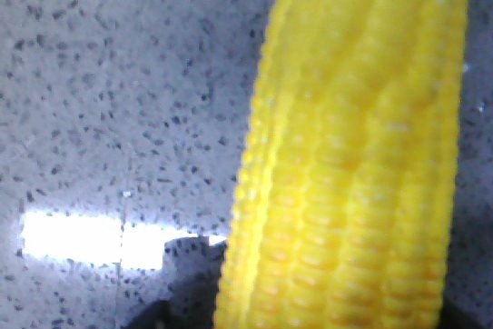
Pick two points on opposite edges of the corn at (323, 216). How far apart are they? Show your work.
Physical span ≈ 4.6 cm
Edge pixels: (234, 205), (447, 232)
Span in pixels = √((447 − 234)² + (232 − 205)²) = 215 px
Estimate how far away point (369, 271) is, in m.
0.086
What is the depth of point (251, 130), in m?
0.100
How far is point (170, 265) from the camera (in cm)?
13.0
